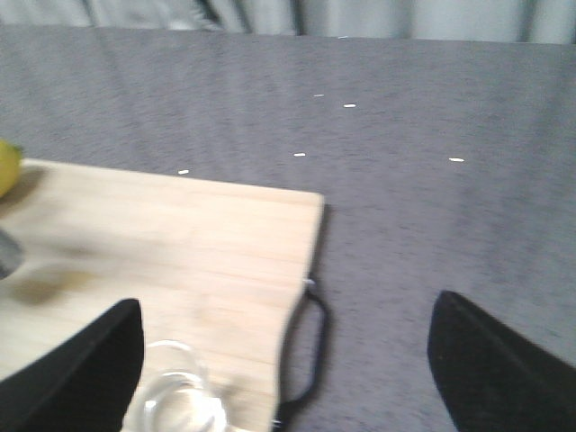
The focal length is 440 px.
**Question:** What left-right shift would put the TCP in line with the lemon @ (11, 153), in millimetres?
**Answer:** Best guess: 242 millimetres to the left.

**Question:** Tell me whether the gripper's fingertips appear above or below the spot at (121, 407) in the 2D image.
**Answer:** In the 2D image, the gripper's fingertips are above the spot at (121, 407).

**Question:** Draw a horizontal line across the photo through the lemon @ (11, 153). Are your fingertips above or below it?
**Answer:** The fingertips appear below the lemon @ (11, 153) in the photo.

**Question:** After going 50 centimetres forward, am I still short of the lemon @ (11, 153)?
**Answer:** no

